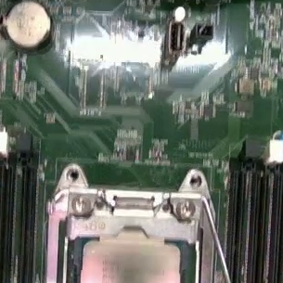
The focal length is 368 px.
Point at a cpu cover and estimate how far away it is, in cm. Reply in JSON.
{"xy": [133, 225], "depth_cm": 16.1}
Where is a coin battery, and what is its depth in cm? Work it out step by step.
Location: (27, 26)
Edges: (12, 6), (44, 47)
Size in the image = sqrt((44 - 12)^2 + (47 - 6)^2) = 52 px
True size ≈ 2.3 cm
Depth = focal length * true size / size in the image = 368 * 2.3 / 52 = 16.3 cm
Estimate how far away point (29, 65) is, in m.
0.168
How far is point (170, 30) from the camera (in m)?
0.156
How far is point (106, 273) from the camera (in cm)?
16.0
